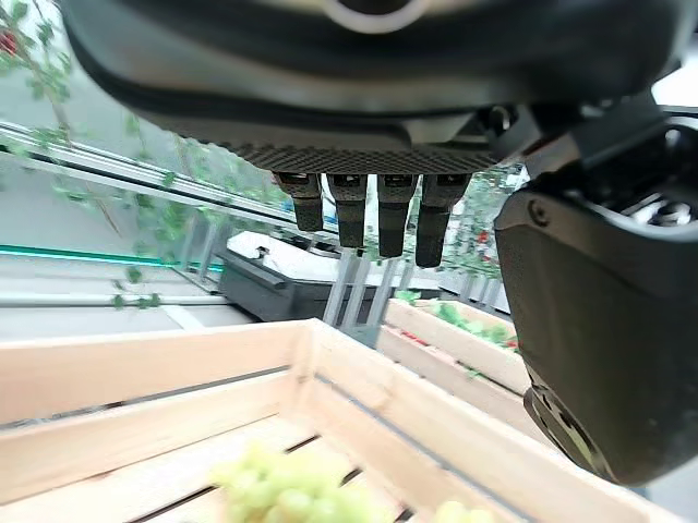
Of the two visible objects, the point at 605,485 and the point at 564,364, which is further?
the point at 605,485

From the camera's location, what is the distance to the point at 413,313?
2.561 ft

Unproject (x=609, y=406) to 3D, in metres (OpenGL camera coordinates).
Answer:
(0.064, -0.035, -0.085)

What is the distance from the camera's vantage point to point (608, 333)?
2.94 inches

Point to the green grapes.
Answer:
(295,495)

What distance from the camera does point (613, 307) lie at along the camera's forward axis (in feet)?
0.231

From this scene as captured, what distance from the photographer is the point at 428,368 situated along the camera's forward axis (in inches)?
29.10

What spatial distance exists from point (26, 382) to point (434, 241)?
339 millimetres

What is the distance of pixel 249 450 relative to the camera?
319 millimetres

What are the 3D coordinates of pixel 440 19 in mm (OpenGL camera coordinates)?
(9, 32, -41)

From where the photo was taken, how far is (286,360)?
46.0 centimetres

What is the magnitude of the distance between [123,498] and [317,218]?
0.281m

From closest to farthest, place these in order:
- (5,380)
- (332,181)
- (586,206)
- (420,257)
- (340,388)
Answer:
(586,206)
(332,181)
(420,257)
(5,380)
(340,388)

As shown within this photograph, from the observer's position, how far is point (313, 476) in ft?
1.015

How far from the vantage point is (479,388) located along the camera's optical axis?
0.663 metres

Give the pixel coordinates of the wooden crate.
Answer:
[164, 376]

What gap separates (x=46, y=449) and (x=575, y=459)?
374mm

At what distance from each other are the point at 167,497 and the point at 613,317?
0.343 metres

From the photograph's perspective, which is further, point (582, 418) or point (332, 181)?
point (332, 181)
